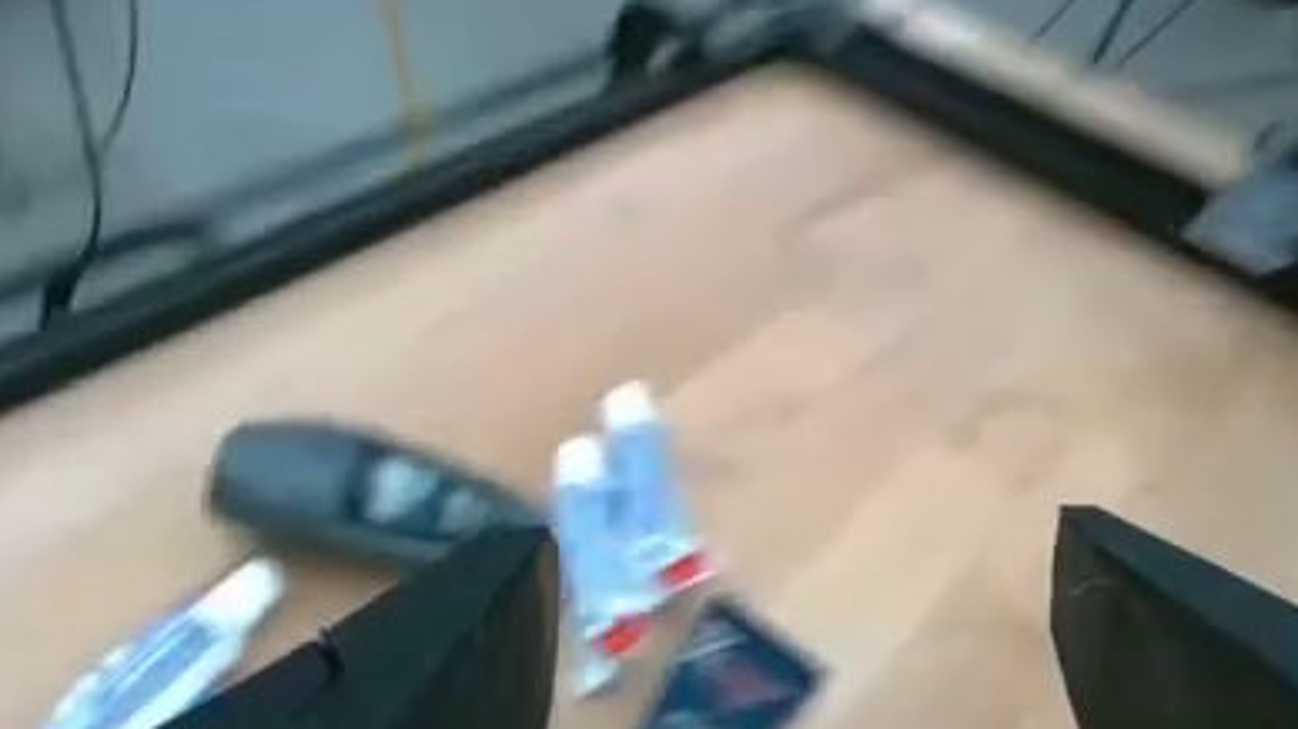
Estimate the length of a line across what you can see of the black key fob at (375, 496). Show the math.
Real size ~ 4.1 cm
Endpoints: (363, 562), (386, 440)
Apparent size = sqrt((386 - 363)**2 + (562 - 440)**2) = 124 px
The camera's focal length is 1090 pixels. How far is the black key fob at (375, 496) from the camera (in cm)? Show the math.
Distance = focal length * real size / apparent size = 1090 * 4.1 / 124 = 36.0 cm
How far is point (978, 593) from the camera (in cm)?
41.0
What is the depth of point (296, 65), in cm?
225.9
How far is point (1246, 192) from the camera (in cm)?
63.0
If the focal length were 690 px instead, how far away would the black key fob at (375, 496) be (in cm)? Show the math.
Distance = focal length * real size / apparent size = 690 * 4.1 / 124 = 22.8 cm
